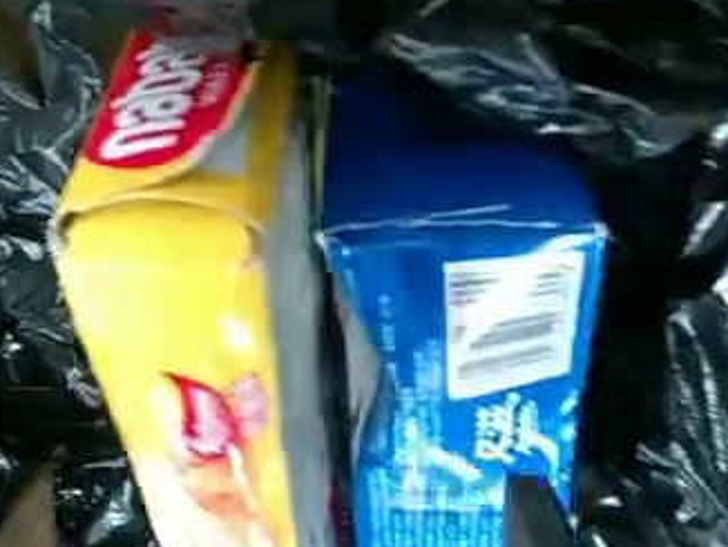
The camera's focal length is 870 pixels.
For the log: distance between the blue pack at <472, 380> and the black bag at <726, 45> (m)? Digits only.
0.081
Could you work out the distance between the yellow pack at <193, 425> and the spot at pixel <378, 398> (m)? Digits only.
0.052
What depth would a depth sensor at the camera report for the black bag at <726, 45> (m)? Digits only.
0.156
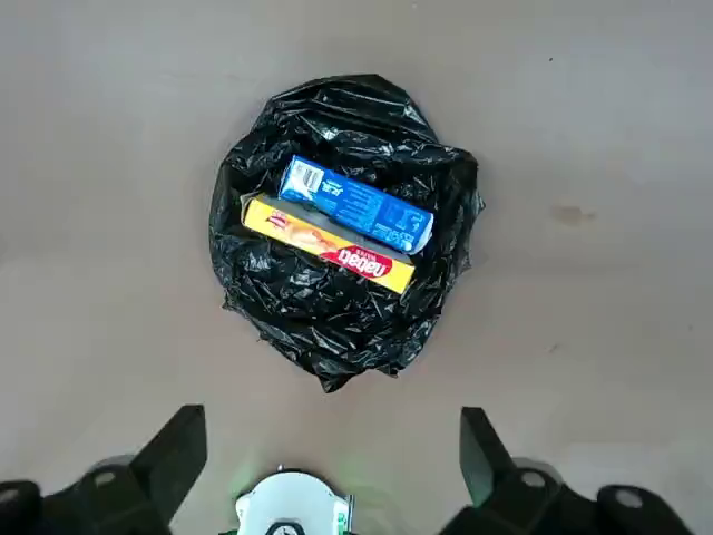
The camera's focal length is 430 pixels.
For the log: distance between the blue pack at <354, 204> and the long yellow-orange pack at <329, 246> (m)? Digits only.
0.061
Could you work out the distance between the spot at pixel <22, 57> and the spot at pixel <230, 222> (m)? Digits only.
0.295
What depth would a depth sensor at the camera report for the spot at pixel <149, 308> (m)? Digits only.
0.605
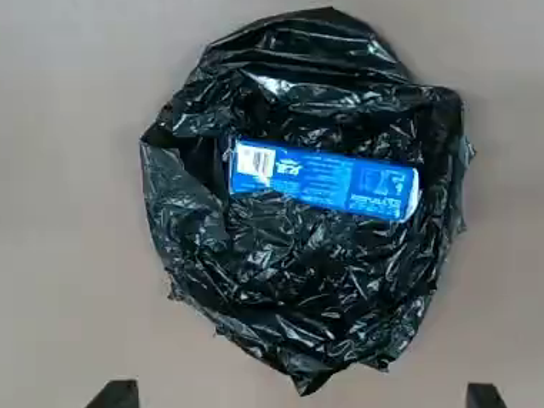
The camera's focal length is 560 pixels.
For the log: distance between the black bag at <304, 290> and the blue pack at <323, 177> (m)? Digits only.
0.156
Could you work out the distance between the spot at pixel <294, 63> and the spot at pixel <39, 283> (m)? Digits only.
0.388
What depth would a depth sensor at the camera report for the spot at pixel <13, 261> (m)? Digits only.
0.659
